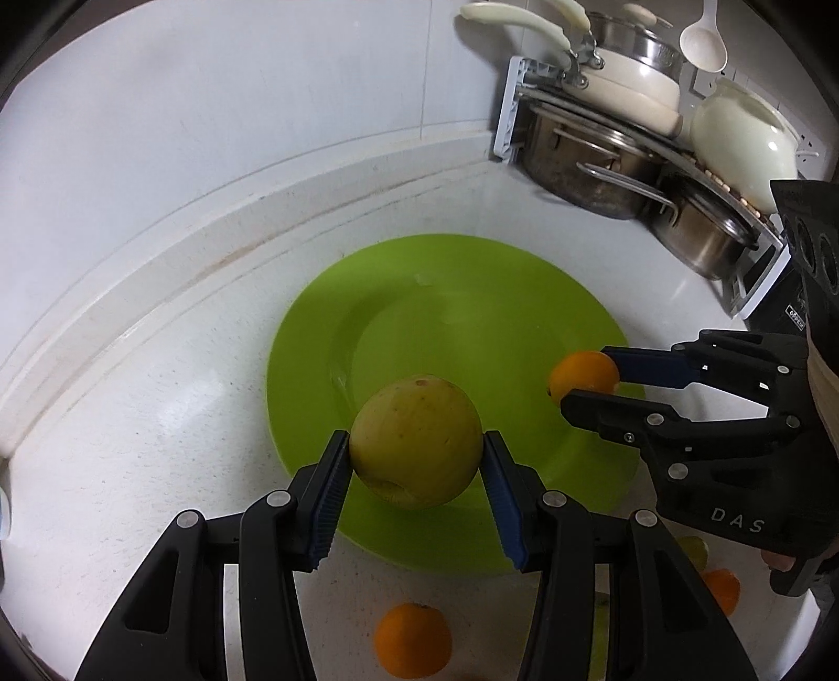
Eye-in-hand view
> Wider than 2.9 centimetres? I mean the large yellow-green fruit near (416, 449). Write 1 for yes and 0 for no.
1
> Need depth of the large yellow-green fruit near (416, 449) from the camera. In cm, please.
9.5 centimetres
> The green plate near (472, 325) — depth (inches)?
8.0 inches
